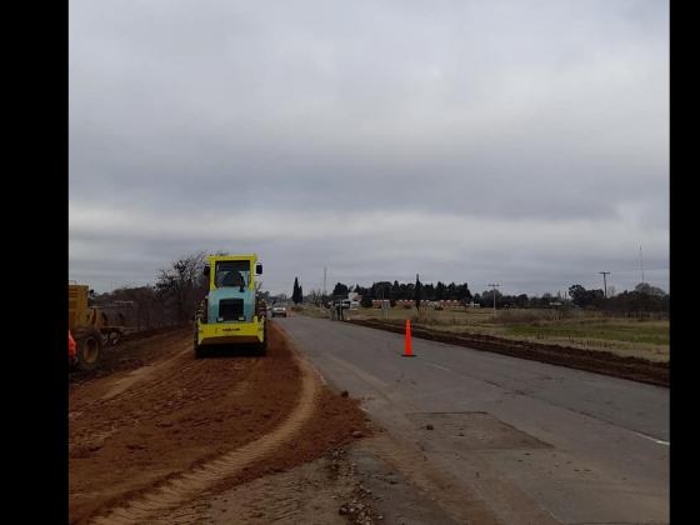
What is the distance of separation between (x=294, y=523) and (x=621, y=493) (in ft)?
9.46

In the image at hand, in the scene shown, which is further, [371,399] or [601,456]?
[371,399]

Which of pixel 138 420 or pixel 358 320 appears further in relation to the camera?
pixel 358 320

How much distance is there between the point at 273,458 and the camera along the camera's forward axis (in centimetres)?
661

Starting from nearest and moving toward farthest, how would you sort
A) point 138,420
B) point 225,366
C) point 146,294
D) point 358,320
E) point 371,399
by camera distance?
point 138,420 < point 371,399 < point 225,366 < point 146,294 < point 358,320

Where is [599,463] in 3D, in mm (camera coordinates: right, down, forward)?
(2602, 2096, 6460)

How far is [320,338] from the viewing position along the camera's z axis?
1204 inches

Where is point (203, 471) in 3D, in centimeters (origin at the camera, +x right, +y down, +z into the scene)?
(-141, 201, 607)

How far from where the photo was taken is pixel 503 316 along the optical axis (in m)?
59.2

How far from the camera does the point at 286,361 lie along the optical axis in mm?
17563

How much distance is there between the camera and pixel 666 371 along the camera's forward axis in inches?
585

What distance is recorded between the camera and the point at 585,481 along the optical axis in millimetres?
5745

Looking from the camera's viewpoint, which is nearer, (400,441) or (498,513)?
(498,513)

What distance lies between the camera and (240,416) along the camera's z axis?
910cm

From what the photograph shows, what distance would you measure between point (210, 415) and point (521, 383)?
692cm

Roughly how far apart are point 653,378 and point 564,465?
8.74 metres

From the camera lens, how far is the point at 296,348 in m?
23.5

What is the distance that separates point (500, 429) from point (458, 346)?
1633 cm

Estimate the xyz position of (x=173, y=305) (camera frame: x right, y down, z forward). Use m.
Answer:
(-15.82, 3.87, 56.86)

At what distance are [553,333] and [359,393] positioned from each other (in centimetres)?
2856

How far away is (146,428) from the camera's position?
8.51m

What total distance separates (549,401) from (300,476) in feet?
20.3

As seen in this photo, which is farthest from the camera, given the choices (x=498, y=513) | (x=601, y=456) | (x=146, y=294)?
(x=146, y=294)
